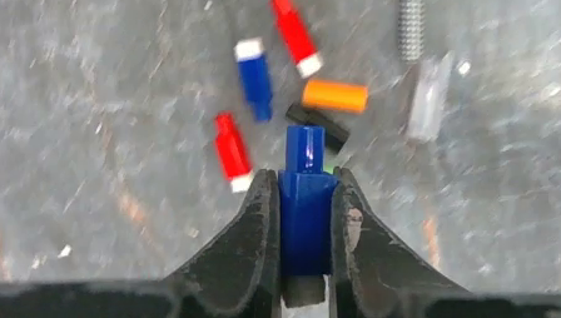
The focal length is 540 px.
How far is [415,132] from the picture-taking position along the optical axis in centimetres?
26.4

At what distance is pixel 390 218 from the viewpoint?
11.35 inches

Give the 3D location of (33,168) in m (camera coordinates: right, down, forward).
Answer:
(-0.145, 0.005, 0.329)

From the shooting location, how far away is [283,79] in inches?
10.87

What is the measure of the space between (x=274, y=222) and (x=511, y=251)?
0.21 metres

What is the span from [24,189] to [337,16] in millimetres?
214

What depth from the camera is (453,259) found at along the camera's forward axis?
28.8 centimetres

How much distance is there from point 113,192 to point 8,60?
0.308 feet

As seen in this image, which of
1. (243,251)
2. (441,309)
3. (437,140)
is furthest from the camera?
(437,140)

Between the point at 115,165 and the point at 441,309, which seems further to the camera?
the point at 115,165

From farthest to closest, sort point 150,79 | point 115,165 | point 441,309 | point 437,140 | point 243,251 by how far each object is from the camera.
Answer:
point 115,165
point 150,79
point 437,140
point 243,251
point 441,309

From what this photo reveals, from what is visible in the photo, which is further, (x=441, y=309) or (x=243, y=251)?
(x=243, y=251)

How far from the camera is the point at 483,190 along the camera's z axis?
27.2cm

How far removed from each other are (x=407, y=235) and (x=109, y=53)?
0.614ft

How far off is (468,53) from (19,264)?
297 millimetres

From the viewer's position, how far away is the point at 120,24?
286 millimetres

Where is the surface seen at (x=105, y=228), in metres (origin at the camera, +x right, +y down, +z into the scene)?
(-0.102, 0.040, 0.331)

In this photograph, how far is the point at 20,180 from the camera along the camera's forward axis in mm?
333

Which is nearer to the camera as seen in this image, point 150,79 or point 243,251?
point 243,251

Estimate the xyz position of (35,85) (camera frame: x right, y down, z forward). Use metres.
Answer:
(-0.137, -0.042, 0.310)

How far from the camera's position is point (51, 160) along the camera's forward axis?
12.75 inches

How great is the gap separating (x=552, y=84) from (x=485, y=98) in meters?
0.03

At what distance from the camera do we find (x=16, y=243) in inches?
13.76
